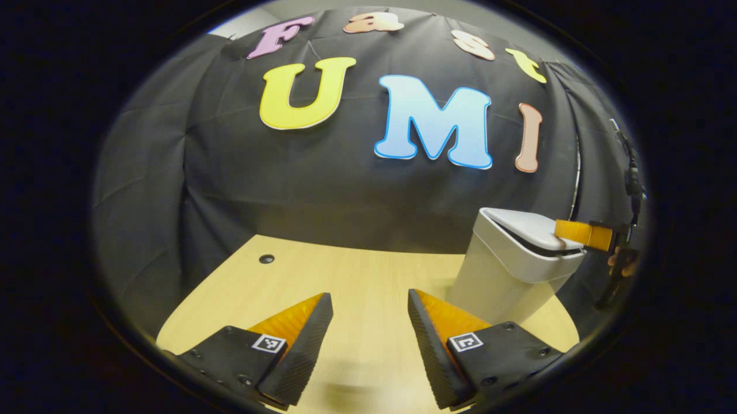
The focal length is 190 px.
- distance the surface at (513,166) to the surface at (465,314): 67.5 centimetres
- more distant of the surface at (403,291) / the surface at (465,314): The surface at (403,291)
- the surface at (449,127) to the surface at (403,291) dist: 58.5 centimetres
- the surface at (449,127) depth from viewpoint: 50.8 centimetres
- the surface at (365,130) distance from lens: 52.7 centimetres
- the surface at (365,130) to the surface at (233,321) straight line: 70.0 centimetres
- the surface at (233,321) camera distance: 27.2 centimetres
- viewer distance to the surface at (513,166): 51.2 centimetres
